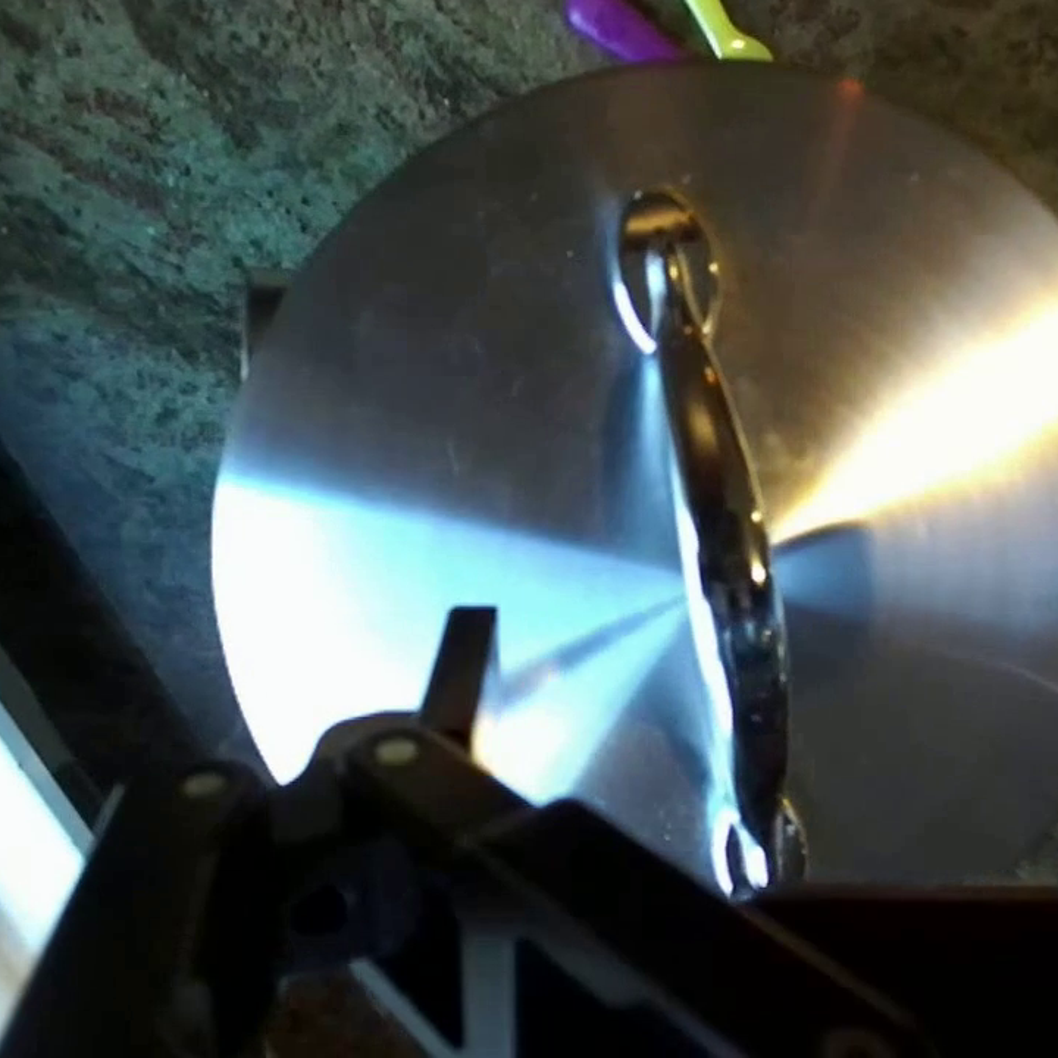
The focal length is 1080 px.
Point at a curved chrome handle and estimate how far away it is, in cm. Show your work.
Pixel: (666, 259)
Edges: (684, 539), (764, 524)
Apparent size = √((764 − 684)² + (539 − 524)²) = 81 px
Actual size ≈ 1.3 cm
Depth = focal length × actual size ÷ apparent size = 1080 × 1.3 ÷ 81 = 17.3 cm
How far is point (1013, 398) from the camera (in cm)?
20.0
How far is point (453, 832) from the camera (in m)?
0.10
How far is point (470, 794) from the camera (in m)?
0.11
